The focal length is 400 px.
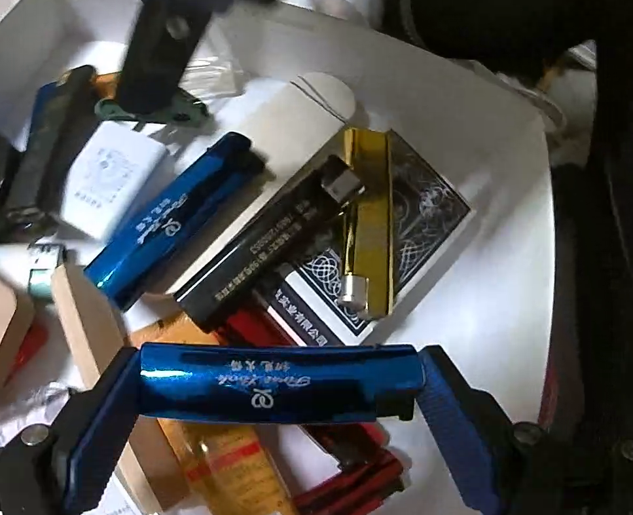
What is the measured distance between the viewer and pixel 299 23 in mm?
159

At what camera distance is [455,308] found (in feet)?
0.567

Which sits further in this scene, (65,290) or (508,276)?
(508,276)

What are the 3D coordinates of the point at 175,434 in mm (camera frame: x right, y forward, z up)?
(-47, 122, -61)

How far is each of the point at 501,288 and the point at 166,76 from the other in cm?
15.8

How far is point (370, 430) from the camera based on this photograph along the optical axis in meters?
0.148

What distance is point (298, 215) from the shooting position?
0.454ft

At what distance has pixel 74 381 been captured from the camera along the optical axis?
13.2cm

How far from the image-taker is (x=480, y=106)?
0.174m

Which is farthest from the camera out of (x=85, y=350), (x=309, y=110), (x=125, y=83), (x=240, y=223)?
(x=309, y=110)

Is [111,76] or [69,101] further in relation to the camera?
[111,76]

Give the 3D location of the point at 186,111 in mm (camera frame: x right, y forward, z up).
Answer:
(-55, 160, 63)

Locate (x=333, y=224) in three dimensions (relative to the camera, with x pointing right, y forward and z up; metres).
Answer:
(0.006, 0.150, 0.012)

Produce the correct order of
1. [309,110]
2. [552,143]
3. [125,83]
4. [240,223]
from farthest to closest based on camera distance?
1. [552,143]
2. [309,110]
3. [240,223]
4. [125,83]

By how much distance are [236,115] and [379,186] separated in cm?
7.9

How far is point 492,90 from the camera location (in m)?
0.164

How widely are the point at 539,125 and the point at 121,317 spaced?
7.92 inches

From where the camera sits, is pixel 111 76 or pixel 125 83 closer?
pixel 125 83

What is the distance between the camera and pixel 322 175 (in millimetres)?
142

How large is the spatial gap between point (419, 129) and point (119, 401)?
0.590 feet

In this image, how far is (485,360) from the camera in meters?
0.164

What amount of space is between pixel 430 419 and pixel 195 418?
64mm
